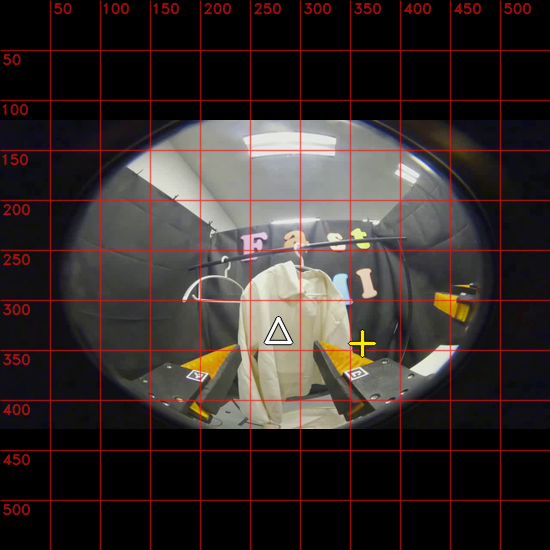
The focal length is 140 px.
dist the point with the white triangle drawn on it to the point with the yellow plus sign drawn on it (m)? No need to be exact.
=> 0.90
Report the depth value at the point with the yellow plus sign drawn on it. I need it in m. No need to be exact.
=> 0.78
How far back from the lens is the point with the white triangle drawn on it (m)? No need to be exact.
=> 0.35
